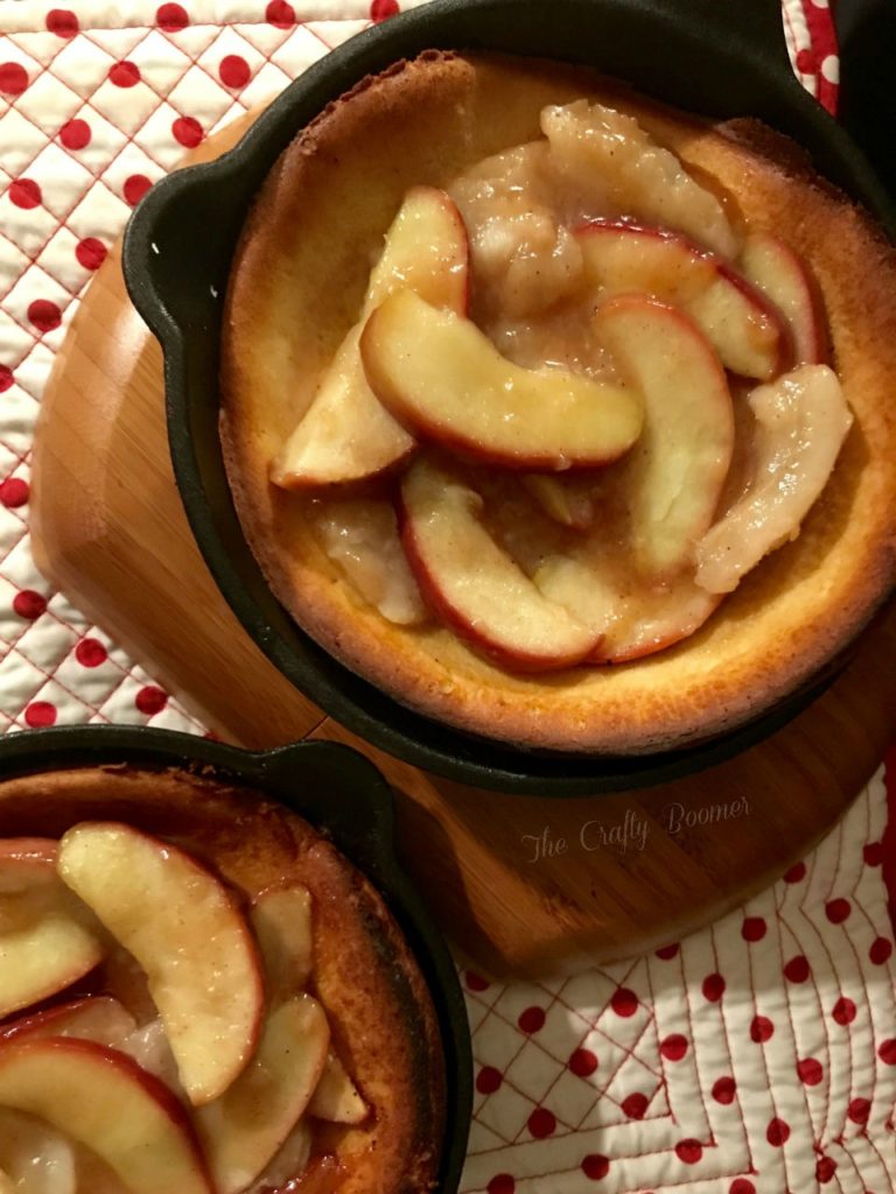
Point (286, 36) and point (303, 272): which of them is farther from the lens?
1) point (286, 36)
2) point (303, 272)
-> 1
What's the camera depth reading for the apple filling @ (571, 401)?
1) 16.7cm
2) 76.9cm
3) 35.8cm
-> 3
How far from the apple filling @ (571, 401) is the cooked apple slice @ (345, 387)?
1) 4.9cm
2) 2.6cm
3) 1.4cm
-> 1
Any idea how far point (303, 272) is from point (555, 404)?
1) 19.7cm
2) 11.4cm
3) 3.8cm
4) 6.5cm
-> 4
Report the depth value at the cooked apple slice @ (345, 387).
1) 35.9cm
2) 119.5cm
3) 65.5cm
4) 19.7cm
-> 1
Need depth of point (323, 513) from the camera.
1) 22.3cm
2) 36.6cm
3) 13.6cm
-> 2
How far is point (555, 404) from where the picture was taken?
1) 21.3cm
2) 35.8cm
-> 2
In the actual world, point (323, 513) is how far from point (286, 36)?
1) 104.7cm
2) 29.8cm
3) 15.9cm
4) 55.8cm
-> 3
